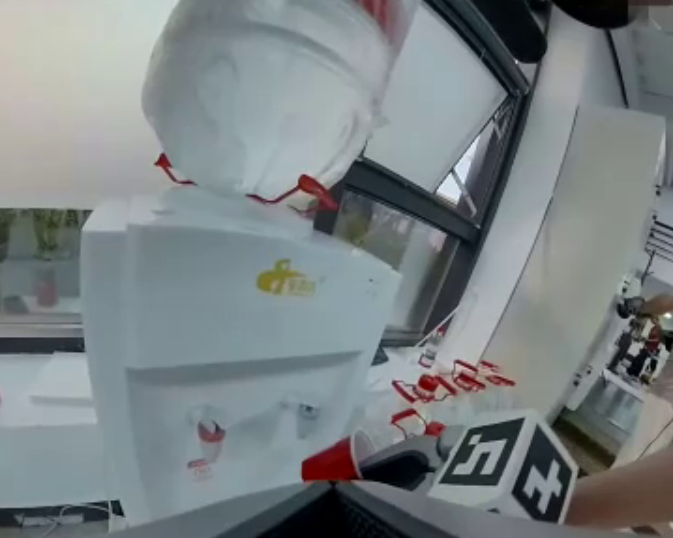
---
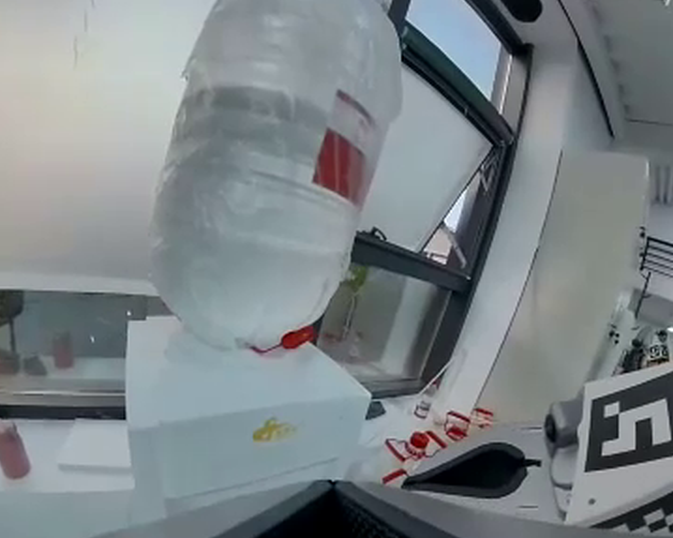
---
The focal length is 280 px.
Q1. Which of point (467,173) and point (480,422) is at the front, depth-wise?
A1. point (480,422)

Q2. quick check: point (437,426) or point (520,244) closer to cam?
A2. point (437,426)

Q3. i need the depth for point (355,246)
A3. approx. 103.2 cm

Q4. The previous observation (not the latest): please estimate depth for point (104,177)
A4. approx. 61.6 cm

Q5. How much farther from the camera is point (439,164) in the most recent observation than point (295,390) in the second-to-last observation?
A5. 107.4 cm

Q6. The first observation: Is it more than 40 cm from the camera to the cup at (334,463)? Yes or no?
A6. no

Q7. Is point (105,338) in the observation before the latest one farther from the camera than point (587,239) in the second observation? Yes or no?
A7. no

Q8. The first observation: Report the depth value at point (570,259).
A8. approx. 104.3 cm

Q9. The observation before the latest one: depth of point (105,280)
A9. approx. 14.7 cm

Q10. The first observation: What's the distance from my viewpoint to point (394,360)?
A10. approx. 116.2 cm

